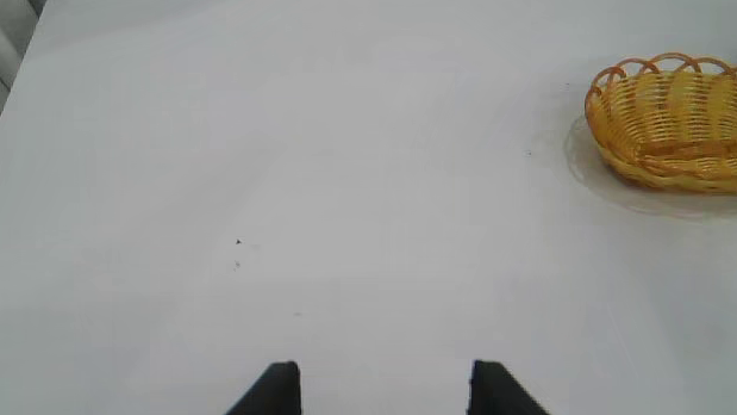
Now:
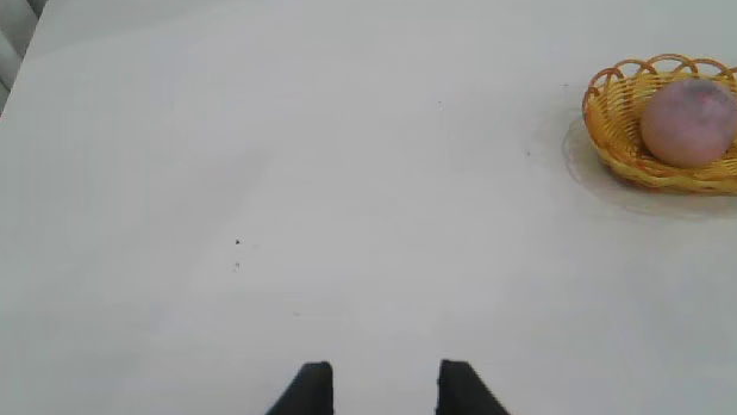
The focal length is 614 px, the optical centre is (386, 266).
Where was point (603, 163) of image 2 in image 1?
[605, 163]
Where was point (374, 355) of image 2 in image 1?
[375, 356]
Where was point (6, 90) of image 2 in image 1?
[6, 89]
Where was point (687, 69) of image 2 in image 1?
[690, 68]
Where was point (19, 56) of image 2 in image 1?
[19, 56]
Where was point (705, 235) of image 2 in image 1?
[708, 235]
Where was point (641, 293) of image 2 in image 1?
[643, 294]
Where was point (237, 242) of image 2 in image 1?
[238, 242]
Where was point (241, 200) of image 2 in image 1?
[241, 200]
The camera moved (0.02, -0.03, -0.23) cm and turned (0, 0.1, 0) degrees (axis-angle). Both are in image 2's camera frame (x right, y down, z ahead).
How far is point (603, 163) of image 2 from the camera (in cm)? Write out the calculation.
In image 1: (605, 163)
Lens distortion: small
Corrected for the turn = (605, 163) rotated by (0, -0.1, 0) degrees = (604, 163)
Shift in x = 604 - 603 = 1 px, too small to triangulate
Depth: about 47.8 cm
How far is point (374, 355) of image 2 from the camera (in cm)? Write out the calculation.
In image 1: (375, 356)
Lens distortion: small
Corrected for the turn = (375, 356) rotated by (0, -0.1, 0) degrees = (374, 356)
Shift in y = 356 - 355 = 1 px, too small to triangulate
Depth: about 38.5 cm
